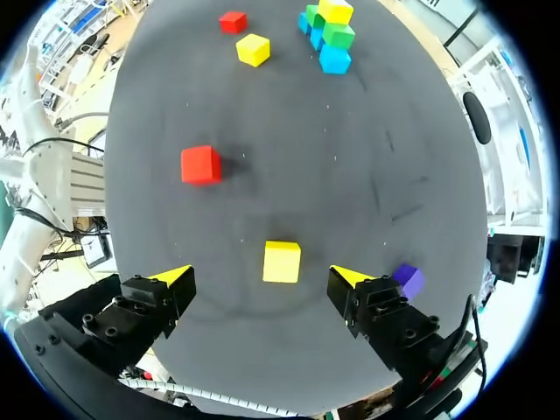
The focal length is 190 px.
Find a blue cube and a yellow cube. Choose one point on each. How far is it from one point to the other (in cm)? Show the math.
Blue cube: pixel (335, 60), depth ≈ 16.3 cm
Yellow cube: pixel (283, 255), depth ≈ 14.7 cm
Offset in the image plane ≈ 22.7 cm
Depth offset = 16.3 − 14.7 = 1.6 cm
Distance = √(offset in the image plane² + depth offset²) = √(22.7² + 1.6²) = 22.8 cm
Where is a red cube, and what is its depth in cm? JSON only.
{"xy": [201, 170], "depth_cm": 15.3}
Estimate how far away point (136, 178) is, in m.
0.185
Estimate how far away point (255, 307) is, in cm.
17.6
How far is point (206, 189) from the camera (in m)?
0.182
